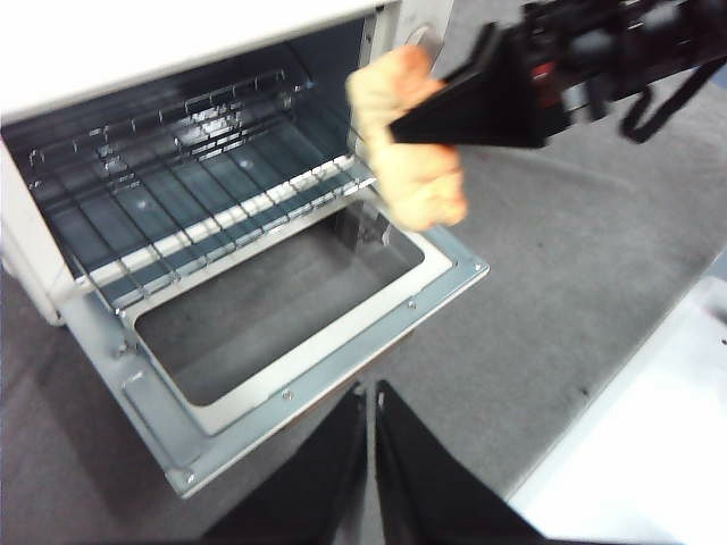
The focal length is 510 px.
Check which of the spot at 554,152 and the oven seen at 170,44 is farther from the camera. Answer in a sentence.

Of the pair the spot at 554,152 and the oven seen at 170,44, the one farther out is the spot at 554,152.

depth check: the spot at 360,512 beyond the bread seen at 415,149? True or false?

false

What's the camera depth reading for the spot at 502,525? Answer in a sentence.

From where the picture was taken, the spot at 502,525 is about 6.7 centimeters away.

which of the spot at 65,495 and the spot at 686,231 does the camera see from farther away
Answer in a sentence.

Between the spot at 65,495 and the spot at 686,231, the greater distance from the camera belongs to the spot at 686,231.

